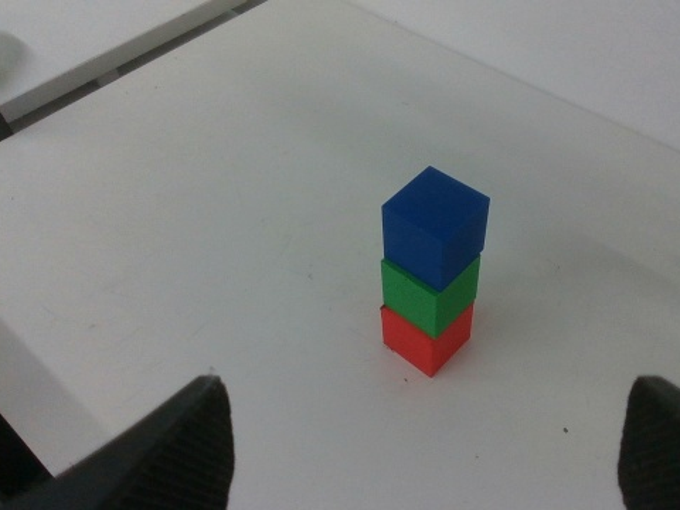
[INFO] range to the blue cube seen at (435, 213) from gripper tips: 273 mm
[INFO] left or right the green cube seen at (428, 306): right
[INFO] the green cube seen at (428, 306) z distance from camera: 428 mm
